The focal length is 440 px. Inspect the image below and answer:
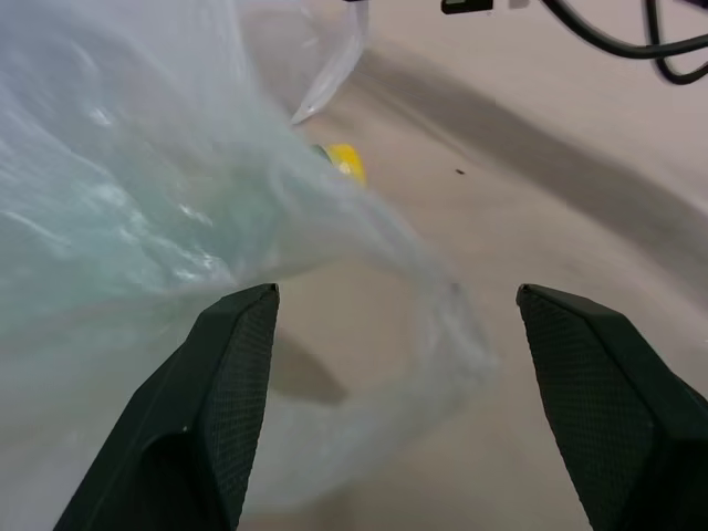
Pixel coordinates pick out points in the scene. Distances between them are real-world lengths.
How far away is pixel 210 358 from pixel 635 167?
0.297 meters

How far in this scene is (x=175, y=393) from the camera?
0.205 feet

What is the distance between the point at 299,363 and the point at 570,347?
87 mm

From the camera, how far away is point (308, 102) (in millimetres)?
261

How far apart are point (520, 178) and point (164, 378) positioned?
231 millimetres

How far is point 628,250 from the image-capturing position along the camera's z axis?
0.730 feet

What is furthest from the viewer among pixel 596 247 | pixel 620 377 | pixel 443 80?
pixel 443 80

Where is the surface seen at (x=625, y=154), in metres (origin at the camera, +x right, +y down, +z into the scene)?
(0.177, -0.073, 0.279)

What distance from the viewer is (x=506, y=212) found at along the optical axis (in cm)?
22.7

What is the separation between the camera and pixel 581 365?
0.249ft

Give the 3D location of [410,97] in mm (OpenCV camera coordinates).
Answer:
(37, -111, 284)

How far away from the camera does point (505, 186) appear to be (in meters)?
0.242

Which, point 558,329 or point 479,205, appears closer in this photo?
point 558,329

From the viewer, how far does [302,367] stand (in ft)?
0.469

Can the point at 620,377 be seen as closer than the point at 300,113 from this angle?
Yes

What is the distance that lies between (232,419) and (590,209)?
234mm

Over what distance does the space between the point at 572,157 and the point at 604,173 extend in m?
0.021

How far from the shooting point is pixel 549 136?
0.280m

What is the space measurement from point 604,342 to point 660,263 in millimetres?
188

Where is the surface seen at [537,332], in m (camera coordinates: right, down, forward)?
(0.040, 0.014, 0.096)

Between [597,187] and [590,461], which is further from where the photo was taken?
[597,187]

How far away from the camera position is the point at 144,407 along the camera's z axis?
0.202 feet

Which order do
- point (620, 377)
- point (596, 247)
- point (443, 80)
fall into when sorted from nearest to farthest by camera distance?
point (620, 377)
point (596, 247)
point (443, 80)
